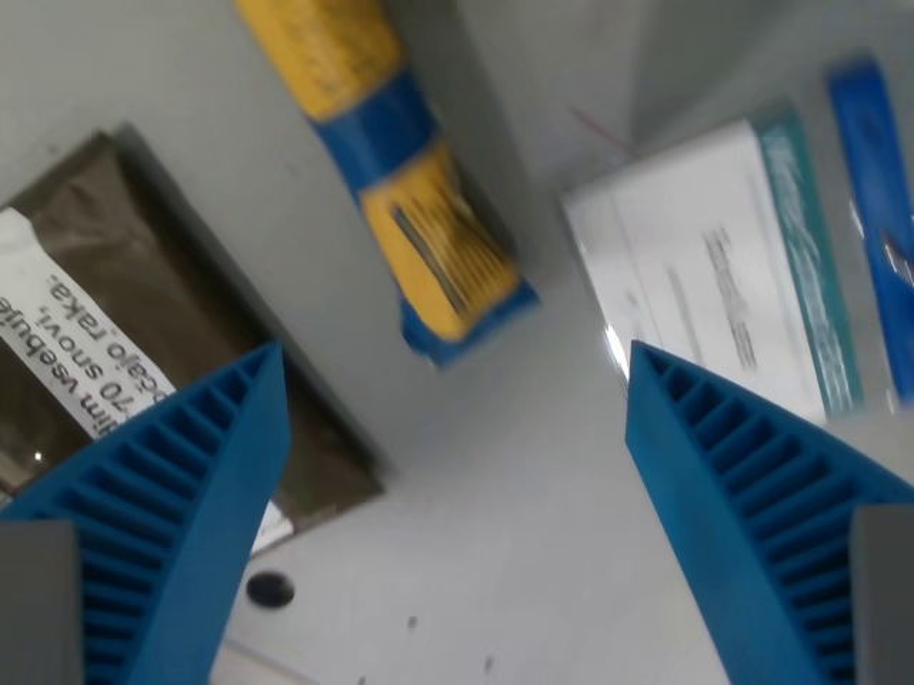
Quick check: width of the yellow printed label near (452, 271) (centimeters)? 2.9 centimeters wide.
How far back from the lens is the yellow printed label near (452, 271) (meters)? Around 0.241 meters.
